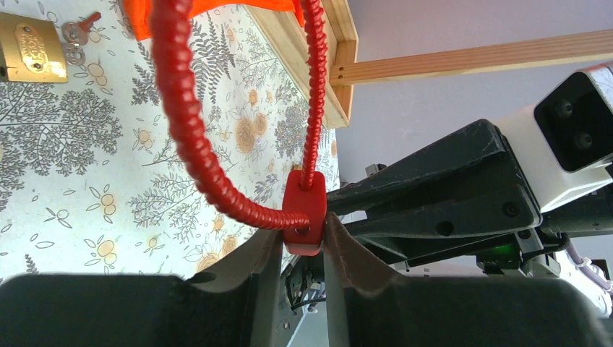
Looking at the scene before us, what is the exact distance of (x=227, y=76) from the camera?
1.202 feet

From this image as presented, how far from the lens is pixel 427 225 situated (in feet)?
0.55

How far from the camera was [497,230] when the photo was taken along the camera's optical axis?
158mm

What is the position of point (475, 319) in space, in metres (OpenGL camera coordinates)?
(0.017, -0.014, -0.031)

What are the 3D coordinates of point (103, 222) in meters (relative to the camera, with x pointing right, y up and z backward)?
(-0.155, -0.034, -0.232)

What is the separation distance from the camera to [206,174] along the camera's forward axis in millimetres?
63

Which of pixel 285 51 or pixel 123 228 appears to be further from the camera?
pixel 285 51

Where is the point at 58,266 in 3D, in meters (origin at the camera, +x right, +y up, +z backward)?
(-0.167, -0.060, -0.205)

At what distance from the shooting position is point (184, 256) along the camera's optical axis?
310 mm

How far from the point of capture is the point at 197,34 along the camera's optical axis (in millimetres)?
318

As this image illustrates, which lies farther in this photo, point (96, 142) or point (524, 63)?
point (524, 63)

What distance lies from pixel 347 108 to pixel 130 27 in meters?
0.47

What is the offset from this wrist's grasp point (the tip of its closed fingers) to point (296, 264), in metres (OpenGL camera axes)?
(-0.018, -0.135, -0.395)

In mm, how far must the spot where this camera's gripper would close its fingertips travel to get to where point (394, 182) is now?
60

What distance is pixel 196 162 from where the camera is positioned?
6.1cm

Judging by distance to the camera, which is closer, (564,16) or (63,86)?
(63,86)

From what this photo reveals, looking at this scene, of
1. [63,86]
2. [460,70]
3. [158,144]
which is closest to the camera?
[63,86]

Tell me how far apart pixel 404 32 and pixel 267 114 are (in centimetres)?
42.1

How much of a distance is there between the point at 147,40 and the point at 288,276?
0.40 meters

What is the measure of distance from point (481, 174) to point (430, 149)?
0.03 meters

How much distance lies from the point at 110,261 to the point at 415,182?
231 millimetres

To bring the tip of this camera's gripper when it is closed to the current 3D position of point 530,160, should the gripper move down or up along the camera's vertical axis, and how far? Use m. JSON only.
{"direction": "up", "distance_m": 0.028}

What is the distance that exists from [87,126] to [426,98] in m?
0.67

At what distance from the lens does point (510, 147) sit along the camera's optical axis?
0.577ft

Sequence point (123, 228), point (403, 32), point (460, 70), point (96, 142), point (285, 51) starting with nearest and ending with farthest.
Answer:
point (96, 142) → point (123, 228) → point (285, 51) → point (460, 70) → point (403, 32)

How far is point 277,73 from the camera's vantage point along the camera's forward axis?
18.81 inches

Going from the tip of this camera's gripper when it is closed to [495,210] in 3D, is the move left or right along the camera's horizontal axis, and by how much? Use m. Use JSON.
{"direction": "right", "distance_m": 0.099}
